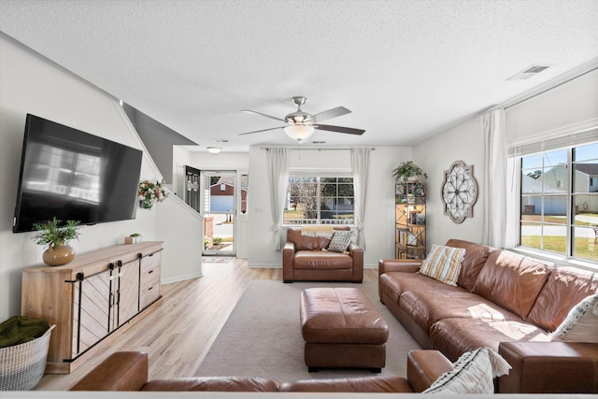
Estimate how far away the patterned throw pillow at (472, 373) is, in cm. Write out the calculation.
Endpoints: (421, 393), (511, 366)
Physical span ≈ 34.0 cm
Span in the image = √((511 − 421)² + (393 − 366)²) = 94 px
Focal length ≈ 290 px
Distance = focal length × physical span ÷ span in the image = 290 × 34.0 ÷ 94 = 104.9 cm
